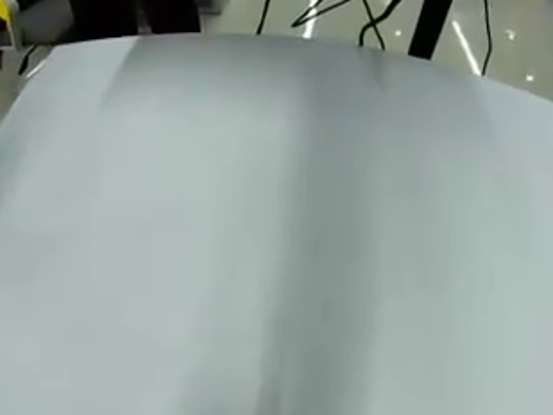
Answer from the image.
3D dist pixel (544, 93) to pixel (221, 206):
237 cm
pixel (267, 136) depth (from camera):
27 cm
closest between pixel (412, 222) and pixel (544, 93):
Pixel (412, 222)
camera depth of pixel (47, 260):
21 cm
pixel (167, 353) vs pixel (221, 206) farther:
Pixel (221, 206)
